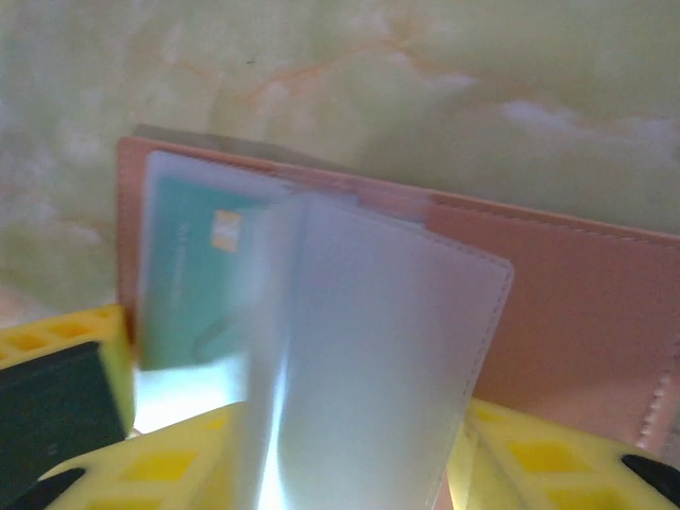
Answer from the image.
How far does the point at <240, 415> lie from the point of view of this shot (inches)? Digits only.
3

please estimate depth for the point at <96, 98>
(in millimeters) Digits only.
141

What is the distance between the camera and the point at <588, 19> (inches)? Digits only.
3

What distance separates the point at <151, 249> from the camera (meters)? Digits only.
0.13

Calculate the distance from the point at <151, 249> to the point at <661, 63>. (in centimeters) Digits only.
14

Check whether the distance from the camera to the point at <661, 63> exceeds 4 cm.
Yes

